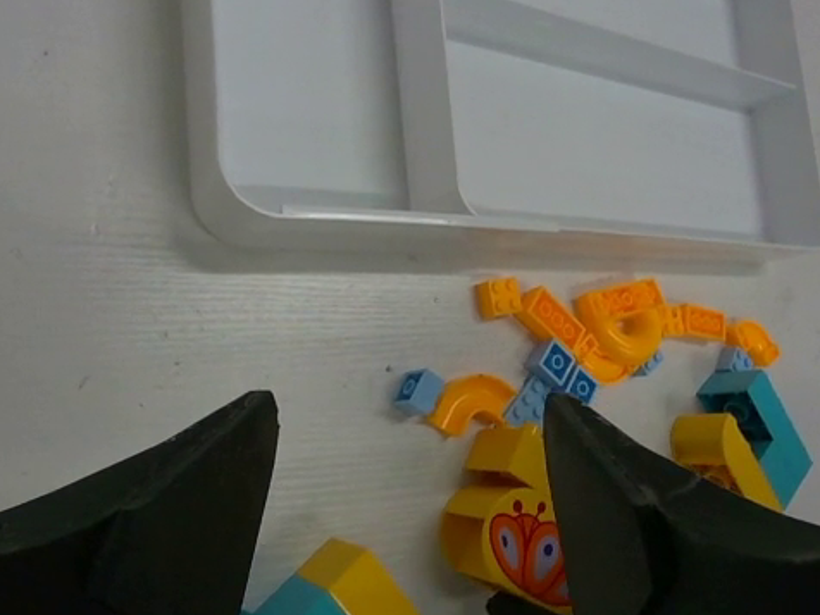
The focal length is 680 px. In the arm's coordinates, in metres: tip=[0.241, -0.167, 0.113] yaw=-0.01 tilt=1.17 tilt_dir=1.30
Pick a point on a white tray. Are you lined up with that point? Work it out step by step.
White tray: at (576, 92)
Spot straight below the gripper: (271, 433)
Error right in the picture ≈ 0.149 m
Error up in the picture ≈ 0.178 m
Picture right, in the arm's axes = (cos(yaw), sin(yaw)) = (cos(-0.01), sin(-0.01)) = (1.000, -0.010)
Picture up, in the arm's axes = (-sin(yaw), cos(yaw)) = (0.010, 1.000)
Move = error right × picture right + error up × picture up = 0.149 × (1.000, -0.010) + 0.178 × (0.010, 1.000) = (0.151, 0.177) m
New position = tip + move = (0.241, -0.167) + (0.151, 0.177) = (0.392, 0.010) m
Length of the move = √(0.151² + 0.177²) = 0.233 m
Lined up (within 0.02 m)? 0.233 ≥ 0.02, so no
